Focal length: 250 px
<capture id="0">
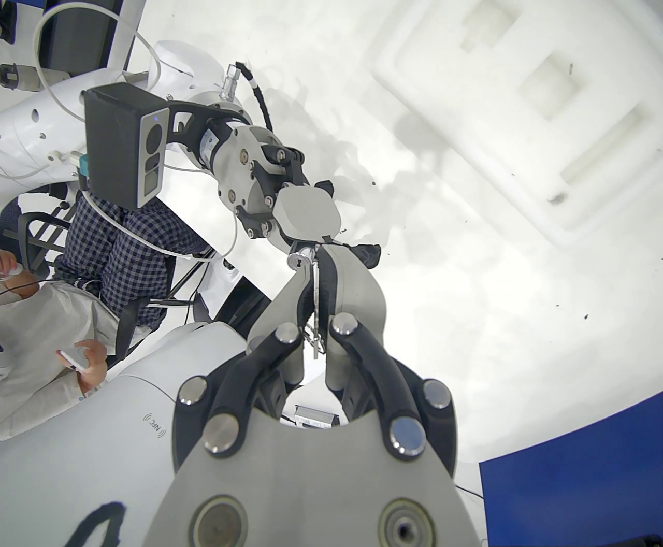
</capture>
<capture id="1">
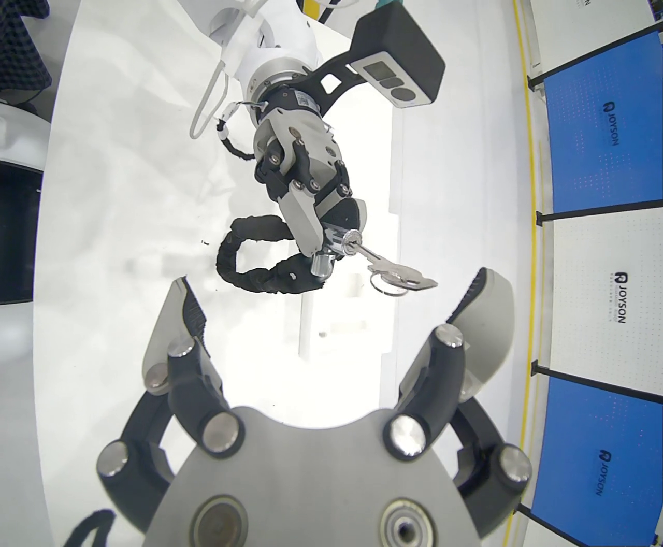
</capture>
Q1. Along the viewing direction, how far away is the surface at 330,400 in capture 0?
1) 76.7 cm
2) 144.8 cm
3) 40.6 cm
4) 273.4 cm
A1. 2) 144.8 cm

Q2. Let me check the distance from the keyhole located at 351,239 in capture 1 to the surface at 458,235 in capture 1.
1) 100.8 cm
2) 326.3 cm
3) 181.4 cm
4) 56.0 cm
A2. 3) 181.4 cm

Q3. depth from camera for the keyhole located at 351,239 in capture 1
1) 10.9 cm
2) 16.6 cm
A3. 2) 16.6 cm

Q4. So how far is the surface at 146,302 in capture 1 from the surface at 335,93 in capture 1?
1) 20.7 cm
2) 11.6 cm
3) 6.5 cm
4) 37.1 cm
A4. 4) 37.1 cm

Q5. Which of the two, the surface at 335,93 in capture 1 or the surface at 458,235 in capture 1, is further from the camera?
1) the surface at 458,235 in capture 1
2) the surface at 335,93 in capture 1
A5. 1) the surface at 458,235 in capture 1

